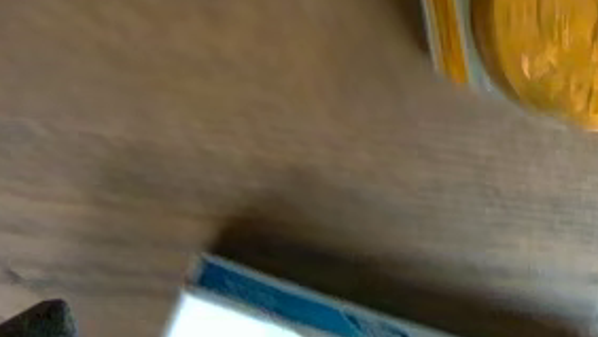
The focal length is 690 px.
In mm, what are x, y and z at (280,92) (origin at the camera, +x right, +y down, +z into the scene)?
(-4, -17, 155)

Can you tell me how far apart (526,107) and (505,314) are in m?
0.076

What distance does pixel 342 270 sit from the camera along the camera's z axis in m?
0.164

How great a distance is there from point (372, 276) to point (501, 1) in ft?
0.273

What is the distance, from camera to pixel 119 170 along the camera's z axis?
15.8 cm

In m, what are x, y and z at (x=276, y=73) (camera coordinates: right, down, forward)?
(-0.005, -0.021, 0.154)

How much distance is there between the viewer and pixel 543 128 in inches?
6.21

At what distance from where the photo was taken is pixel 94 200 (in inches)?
6.26

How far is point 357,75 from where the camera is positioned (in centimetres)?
15.4

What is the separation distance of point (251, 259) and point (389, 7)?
0.065 meters

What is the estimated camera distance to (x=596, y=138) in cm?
15.9

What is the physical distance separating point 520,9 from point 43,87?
0.333 feet

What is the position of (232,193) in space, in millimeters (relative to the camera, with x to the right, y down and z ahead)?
(-14, 5, 159)

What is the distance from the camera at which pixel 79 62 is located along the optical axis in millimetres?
152

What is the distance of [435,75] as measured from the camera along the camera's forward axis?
0.154 metres

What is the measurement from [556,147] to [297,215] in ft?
0.207

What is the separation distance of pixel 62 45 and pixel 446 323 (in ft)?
0.350

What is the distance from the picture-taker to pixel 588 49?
3.97 inches
